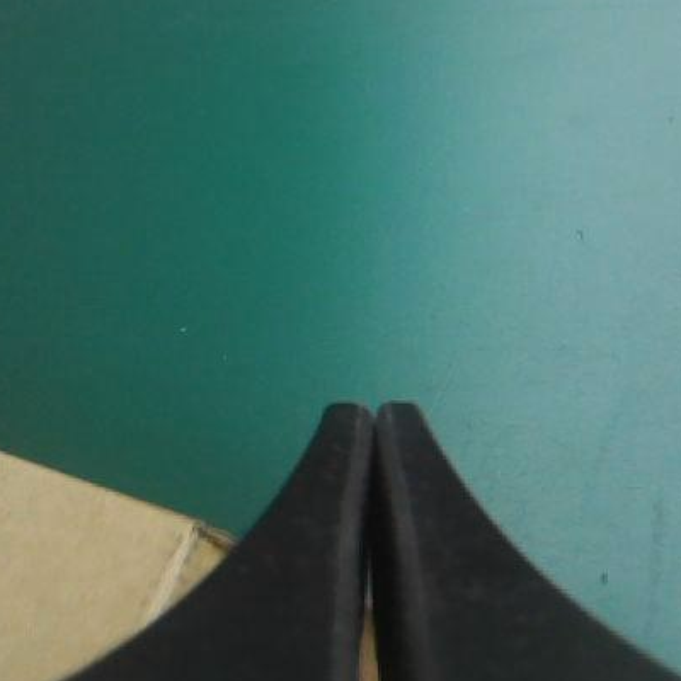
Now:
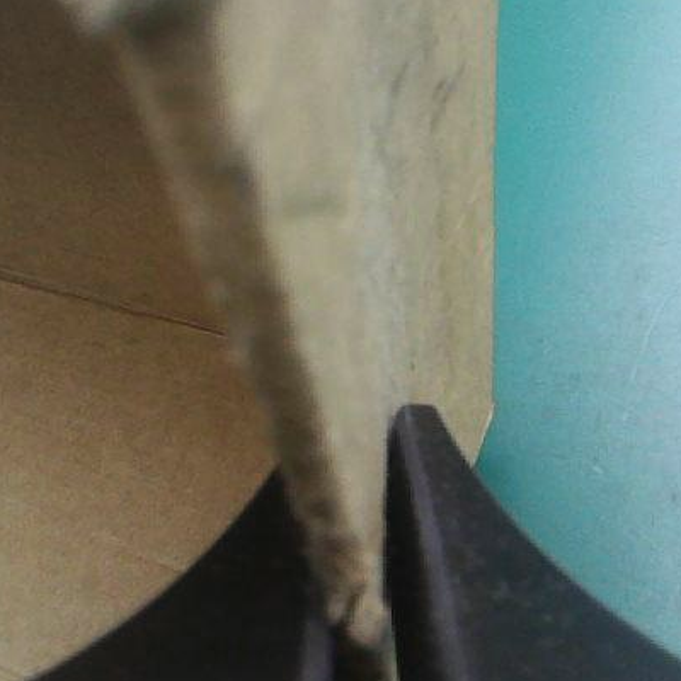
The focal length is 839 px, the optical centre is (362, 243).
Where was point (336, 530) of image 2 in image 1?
on the gripper
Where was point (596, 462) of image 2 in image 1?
hidden
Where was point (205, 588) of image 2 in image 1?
on the gripper
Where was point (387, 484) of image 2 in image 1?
on the gripper
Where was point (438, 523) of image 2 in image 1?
on the gripper
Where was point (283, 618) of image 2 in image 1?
on the gripper
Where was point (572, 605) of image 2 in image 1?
on the gripper
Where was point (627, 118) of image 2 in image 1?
[380, 347]
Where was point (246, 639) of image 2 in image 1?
on the gripper
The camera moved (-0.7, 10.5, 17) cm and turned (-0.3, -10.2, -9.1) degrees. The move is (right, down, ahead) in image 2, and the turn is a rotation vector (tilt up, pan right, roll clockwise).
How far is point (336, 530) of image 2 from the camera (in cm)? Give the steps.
In image 1: it moves with the camera, so can't triangulate
Depth by eye: about 8.5 cm
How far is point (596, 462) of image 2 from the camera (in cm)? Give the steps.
In image 1: hidden, so can't triangulate
Depth by eye: about 23.0 cm
